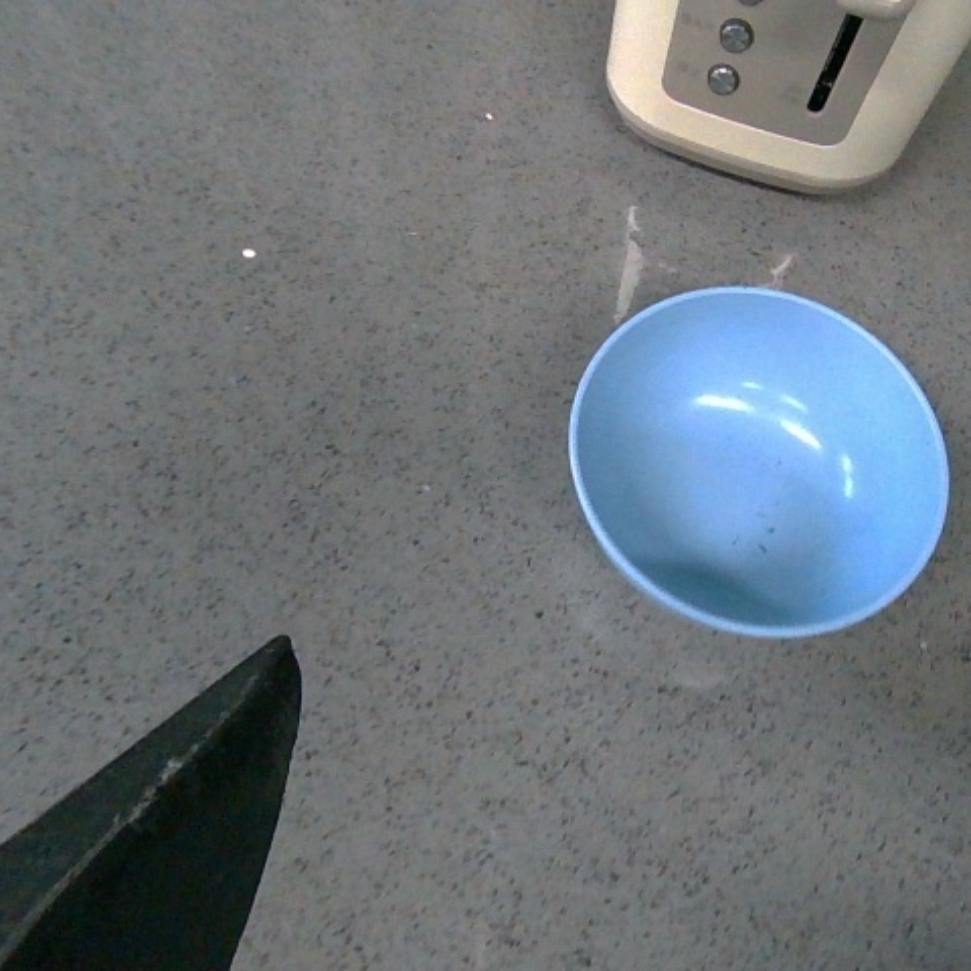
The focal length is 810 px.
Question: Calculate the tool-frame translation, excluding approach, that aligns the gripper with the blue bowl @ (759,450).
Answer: right by 8 cm, down by 8 cm

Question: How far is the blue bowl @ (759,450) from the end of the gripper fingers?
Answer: 25 cm

